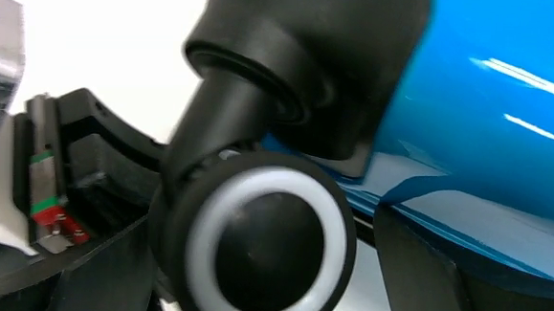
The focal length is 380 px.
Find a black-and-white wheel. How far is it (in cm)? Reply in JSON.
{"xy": [257, 242], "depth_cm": 10.1}
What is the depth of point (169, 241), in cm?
9.5
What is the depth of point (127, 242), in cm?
11.3
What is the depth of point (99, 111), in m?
0.154
